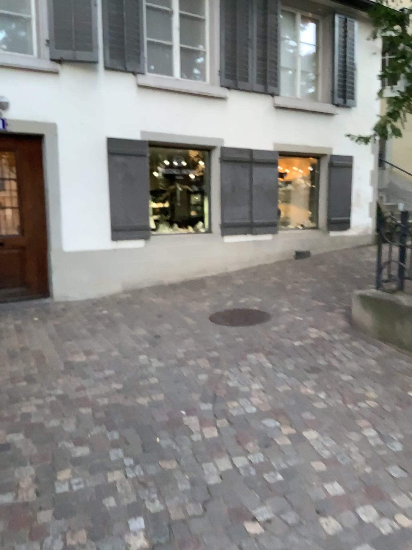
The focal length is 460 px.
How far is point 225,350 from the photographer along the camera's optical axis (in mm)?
4410

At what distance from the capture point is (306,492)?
2369mm

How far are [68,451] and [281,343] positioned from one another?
95.8 inches

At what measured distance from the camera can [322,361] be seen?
411 cm

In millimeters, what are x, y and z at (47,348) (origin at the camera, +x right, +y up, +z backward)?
(-1558, -779, -4562)

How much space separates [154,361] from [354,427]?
72.0 inches

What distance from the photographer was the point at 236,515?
7.18ft

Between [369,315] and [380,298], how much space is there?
0.22 metres

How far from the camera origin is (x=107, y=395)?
3457mm

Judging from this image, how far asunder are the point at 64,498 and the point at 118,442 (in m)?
0.56

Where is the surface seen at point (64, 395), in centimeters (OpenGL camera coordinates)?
(-106, -95, -347)

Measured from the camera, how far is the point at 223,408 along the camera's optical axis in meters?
3.27

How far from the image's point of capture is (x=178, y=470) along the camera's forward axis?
254 cm

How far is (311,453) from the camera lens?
8.93 feet

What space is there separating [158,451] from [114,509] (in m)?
0.54

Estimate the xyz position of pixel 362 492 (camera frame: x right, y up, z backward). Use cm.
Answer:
(81, -115, -238)

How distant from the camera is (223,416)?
3.14 metres
